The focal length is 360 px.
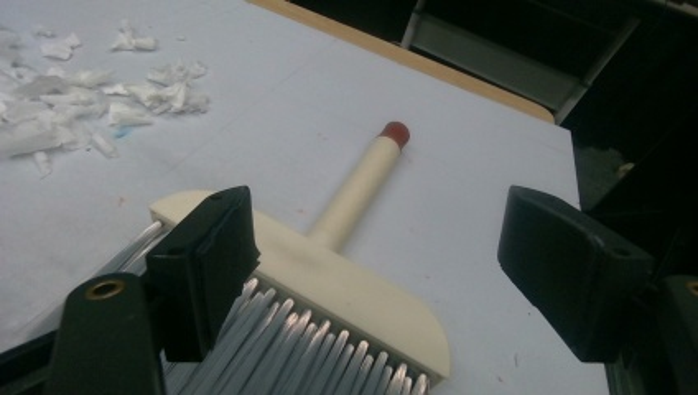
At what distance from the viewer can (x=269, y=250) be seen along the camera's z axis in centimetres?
17.3

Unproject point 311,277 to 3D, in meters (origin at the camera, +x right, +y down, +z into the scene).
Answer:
(-0.017, 0.038, 0.169)

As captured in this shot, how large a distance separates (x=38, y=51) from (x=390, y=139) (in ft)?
0.909

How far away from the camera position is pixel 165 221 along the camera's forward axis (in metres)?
0.182

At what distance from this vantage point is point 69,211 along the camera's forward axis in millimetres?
188

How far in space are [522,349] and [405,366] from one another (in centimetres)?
8.5

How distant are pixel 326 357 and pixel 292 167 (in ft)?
0.455

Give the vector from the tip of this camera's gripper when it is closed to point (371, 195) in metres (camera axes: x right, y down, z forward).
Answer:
(0.007, -0.008, 0.131)

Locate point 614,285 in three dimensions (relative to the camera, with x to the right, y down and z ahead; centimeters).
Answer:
(4.9, 1.6, 6.5)

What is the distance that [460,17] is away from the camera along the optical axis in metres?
1.487

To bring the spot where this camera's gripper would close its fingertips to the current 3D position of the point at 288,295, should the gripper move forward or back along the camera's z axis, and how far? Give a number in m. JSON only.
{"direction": "forward", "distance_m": 0.051}

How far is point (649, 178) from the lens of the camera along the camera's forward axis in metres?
1.085

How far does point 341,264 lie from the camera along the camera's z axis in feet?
0.584

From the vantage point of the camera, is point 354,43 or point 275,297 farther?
point 354,43

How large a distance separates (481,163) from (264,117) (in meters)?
0.190

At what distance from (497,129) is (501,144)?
0.025 m

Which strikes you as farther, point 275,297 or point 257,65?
point 257,65

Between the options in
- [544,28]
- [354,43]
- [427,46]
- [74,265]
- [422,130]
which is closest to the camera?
[74,265]

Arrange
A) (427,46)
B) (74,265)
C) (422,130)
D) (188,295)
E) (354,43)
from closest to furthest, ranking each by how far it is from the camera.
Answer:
1. (188,295)
2. (74,265)
3. (422,130)
4. (354,43)
5. (427,46)

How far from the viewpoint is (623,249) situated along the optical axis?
66 millimetres

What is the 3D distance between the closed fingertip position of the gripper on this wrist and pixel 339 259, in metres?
0.073

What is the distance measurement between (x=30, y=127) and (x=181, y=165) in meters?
0.093

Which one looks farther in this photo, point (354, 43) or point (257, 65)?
point (354, 43)

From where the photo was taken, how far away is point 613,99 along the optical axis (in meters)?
1.547

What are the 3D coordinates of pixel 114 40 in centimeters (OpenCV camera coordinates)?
(-20.3, -13.6, 30.9)

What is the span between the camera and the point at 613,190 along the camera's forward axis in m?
1.177

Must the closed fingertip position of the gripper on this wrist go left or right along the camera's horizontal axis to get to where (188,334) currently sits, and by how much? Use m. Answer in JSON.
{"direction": "left", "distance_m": 0.039}
